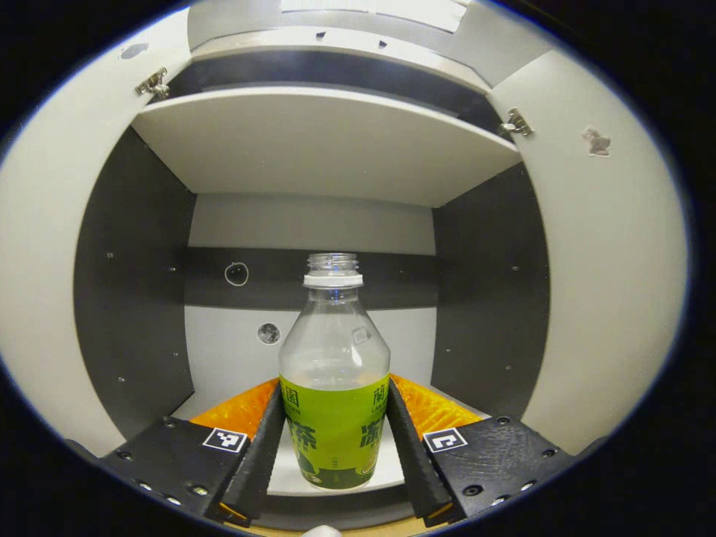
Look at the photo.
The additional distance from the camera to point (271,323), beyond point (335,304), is 22.5 centimeters.
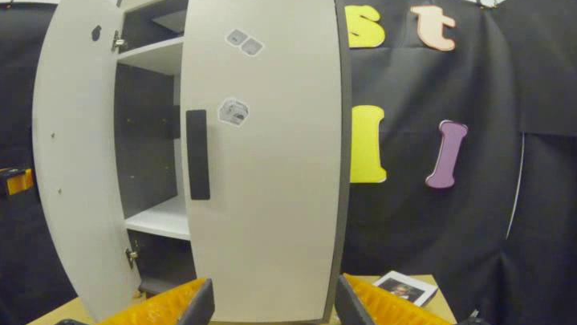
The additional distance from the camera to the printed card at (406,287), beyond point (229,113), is 14.8 centimeters.
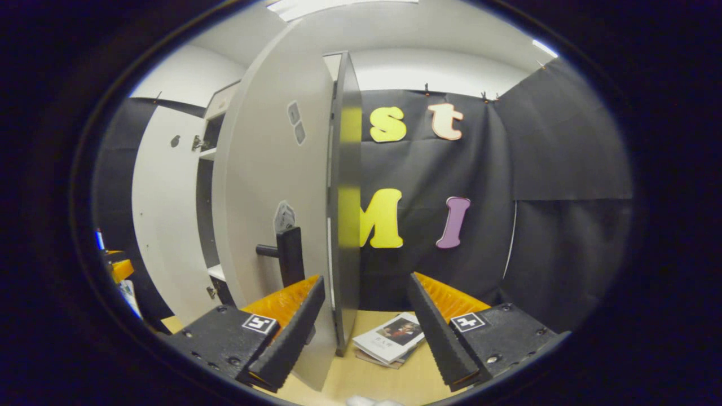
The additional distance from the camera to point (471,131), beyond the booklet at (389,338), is 30.8 centimeters.
